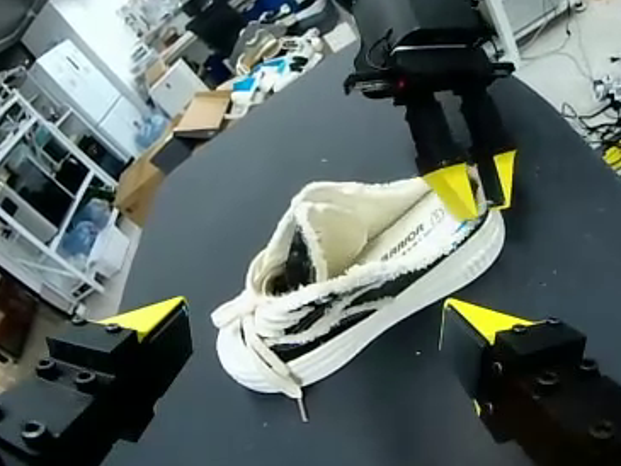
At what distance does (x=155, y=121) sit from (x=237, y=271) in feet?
12.159

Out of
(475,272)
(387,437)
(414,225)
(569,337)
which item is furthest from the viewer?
(414,225)

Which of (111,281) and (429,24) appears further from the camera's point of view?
(111,281)

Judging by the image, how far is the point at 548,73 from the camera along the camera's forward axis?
3.969 ft

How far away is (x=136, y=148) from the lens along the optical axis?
3855 millimetres

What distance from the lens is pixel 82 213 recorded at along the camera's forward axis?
2996 millimetres

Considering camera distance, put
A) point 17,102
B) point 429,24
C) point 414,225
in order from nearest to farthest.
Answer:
1. point 429,24
2. point 414,225
3. point 17,102

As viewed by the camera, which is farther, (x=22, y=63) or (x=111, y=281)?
(x=22, y=63)

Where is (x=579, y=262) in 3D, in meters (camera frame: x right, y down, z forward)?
(0.183, 0.028, 0.197)

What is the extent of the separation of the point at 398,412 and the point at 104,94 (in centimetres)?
469.3

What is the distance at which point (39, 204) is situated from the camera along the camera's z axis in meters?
2.554

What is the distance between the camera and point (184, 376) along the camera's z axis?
1.222ft

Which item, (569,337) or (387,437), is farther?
(387,437)

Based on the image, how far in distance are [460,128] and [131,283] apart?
0.582 meters

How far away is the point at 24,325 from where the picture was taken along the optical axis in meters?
3.326

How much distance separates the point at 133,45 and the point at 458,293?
17.457ft

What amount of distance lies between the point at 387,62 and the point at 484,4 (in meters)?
1.626

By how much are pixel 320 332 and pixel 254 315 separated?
4.8 centimetres

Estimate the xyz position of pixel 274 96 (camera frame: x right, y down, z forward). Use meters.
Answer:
(-0.074, -0.277, 0.692)

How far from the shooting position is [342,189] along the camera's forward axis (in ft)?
0.816

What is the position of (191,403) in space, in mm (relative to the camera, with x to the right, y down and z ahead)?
(-126, 188, 342)

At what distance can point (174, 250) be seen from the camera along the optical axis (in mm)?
558

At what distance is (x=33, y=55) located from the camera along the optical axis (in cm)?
344.6
